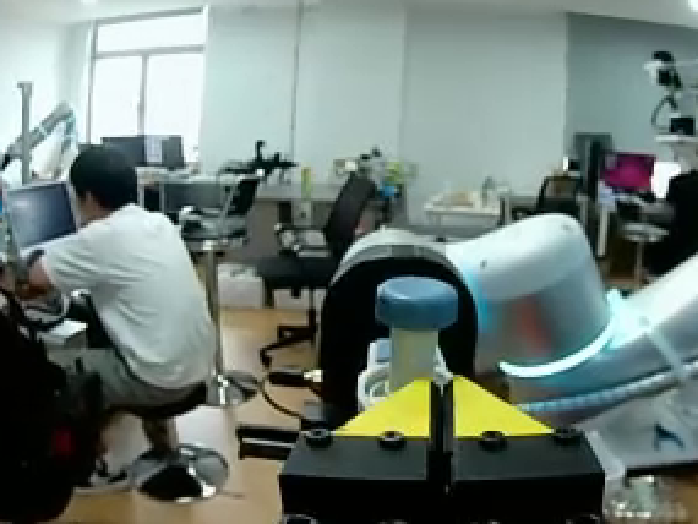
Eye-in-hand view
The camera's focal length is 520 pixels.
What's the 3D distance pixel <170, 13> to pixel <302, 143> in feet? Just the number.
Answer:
7.1
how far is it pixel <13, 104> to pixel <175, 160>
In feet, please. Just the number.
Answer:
6.5
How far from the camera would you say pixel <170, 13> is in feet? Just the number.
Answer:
16.3
